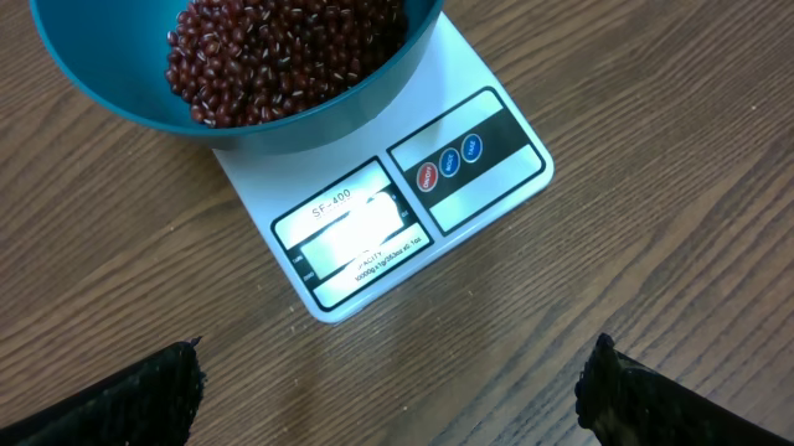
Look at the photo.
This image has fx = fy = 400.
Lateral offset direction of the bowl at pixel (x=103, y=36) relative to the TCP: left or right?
Left for the bowl at pixel (x=103, y=36).
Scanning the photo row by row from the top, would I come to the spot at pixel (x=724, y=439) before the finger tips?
No.
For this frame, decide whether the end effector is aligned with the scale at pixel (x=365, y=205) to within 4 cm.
Yes.
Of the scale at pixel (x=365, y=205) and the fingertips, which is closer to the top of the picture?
The scale at pixel (x=365, y=205) is closer to the top edge than the fingertips.
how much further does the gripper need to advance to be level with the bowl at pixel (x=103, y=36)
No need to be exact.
12 cm forward.
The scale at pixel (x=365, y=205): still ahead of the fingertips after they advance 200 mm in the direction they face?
No.
